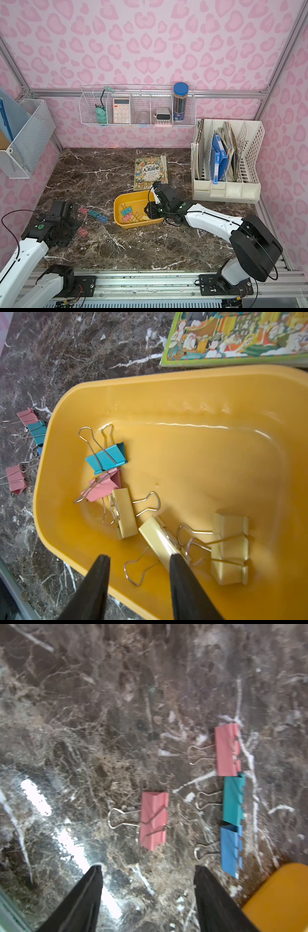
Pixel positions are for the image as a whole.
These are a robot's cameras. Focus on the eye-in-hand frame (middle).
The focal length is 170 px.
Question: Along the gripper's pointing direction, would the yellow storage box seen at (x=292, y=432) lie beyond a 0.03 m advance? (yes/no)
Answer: Yes.

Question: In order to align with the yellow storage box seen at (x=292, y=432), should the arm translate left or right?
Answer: right

